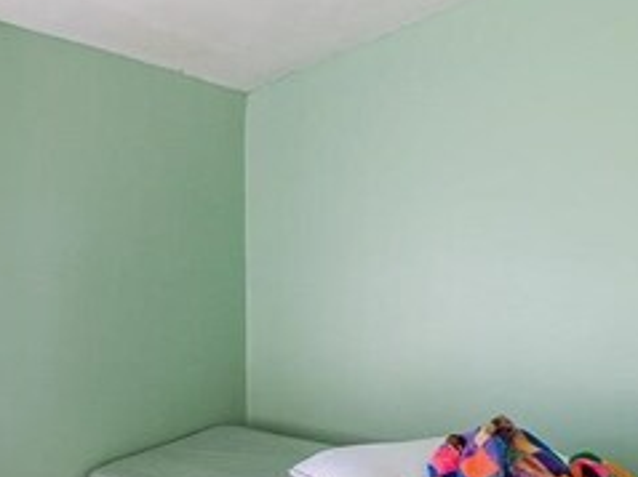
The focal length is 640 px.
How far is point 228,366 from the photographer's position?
305 cm

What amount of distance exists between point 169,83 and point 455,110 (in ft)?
3.88

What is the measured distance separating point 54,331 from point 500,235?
175 centimetres

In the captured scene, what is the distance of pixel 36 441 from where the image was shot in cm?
202

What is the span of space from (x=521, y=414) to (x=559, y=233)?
704mm

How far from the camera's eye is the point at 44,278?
6.86 feet

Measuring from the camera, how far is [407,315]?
286cm

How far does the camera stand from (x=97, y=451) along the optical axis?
228 centimetres

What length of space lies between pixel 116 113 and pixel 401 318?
1.47m

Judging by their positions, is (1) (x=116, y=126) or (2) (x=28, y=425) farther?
(1) (x=116, y=126)

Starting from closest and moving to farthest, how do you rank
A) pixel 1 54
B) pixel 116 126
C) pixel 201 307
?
pixel 1 54 < pixel 116 126 < pixel 201 307

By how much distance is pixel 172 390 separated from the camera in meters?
2.67

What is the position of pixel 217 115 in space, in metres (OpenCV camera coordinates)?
(-0.52, -0.57, 3.04)

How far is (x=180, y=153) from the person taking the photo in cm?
278

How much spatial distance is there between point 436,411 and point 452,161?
1.03 meters

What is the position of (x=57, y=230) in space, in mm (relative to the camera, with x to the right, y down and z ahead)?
(-949, -29, 2153)

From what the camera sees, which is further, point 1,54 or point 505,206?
point 505,206

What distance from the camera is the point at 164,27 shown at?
2.36 meters

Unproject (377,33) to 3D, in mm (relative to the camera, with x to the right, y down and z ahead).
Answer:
(201, -867, 2940)

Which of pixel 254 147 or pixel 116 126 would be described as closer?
pixel 116 126

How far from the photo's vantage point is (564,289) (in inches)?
103

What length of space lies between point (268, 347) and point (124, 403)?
895mm

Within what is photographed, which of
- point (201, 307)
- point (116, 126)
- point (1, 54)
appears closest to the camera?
point (1, 54)
